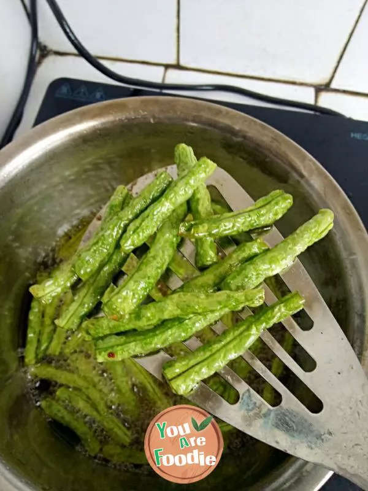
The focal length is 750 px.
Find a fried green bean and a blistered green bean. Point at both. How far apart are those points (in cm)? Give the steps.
Fried green bean: pixel (174, 310), depth ≈ 29.1 cm
Blistered green bean: pixel (169, 330), depth ≈ 29.8 cm
Gap across the image ≈ 0.9 cm
Depth gap = 29.8 - 29.1 = 0.7 cm
Total distance = sqrt(gap across the image^2 + depth gap^2) = sqrt(0.9^2 + 0.7^2) = 1.1 cm
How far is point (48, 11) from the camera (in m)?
0.39
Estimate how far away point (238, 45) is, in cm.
38.6
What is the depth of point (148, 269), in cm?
29.9
